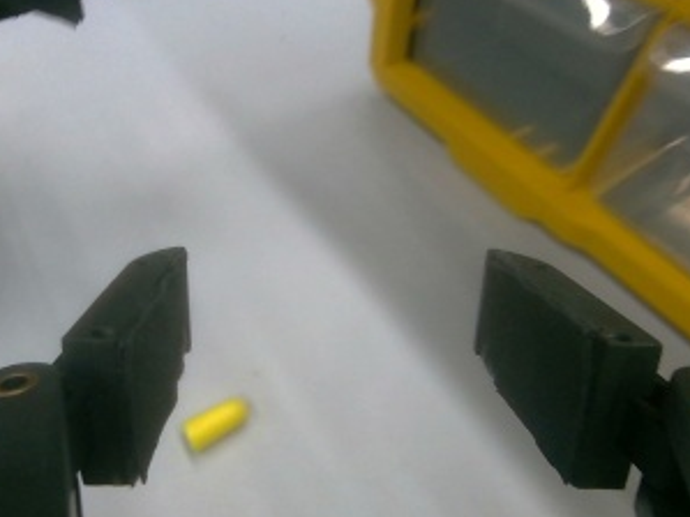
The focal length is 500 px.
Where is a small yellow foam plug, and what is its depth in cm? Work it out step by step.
Location: (208, 425)
Endpoints: (186, 440), (247, 409)
Apparent size = √((247 − 186)² + (440 − 409)²) = 68 px
Actual size ≈ 2.5 cm
Depth = focal length × actual size / apparent size = 500 × 2.5 / 68 = 18.4 cm
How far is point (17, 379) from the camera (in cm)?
6.6
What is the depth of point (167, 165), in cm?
28.0
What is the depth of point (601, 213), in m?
0.216
